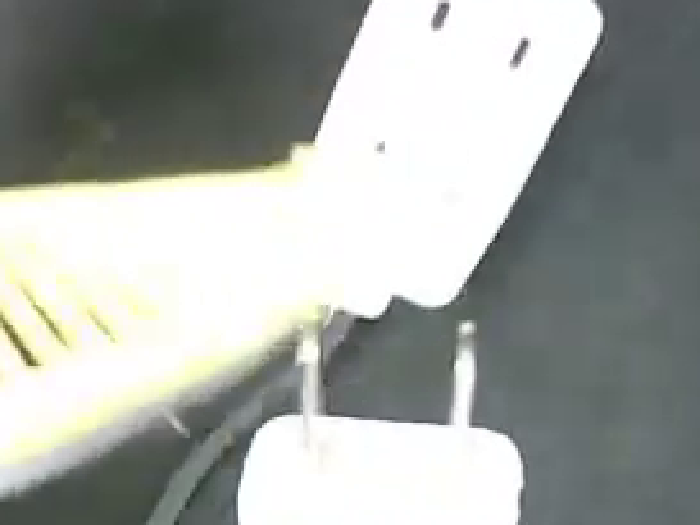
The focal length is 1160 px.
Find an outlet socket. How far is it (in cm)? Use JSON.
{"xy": [455, 96], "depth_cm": 16.2}
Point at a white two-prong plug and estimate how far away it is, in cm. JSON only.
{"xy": [378, 505], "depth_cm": 12.1}
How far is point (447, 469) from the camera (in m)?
0.123
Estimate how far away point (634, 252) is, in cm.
19.3
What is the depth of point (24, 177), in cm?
19.2
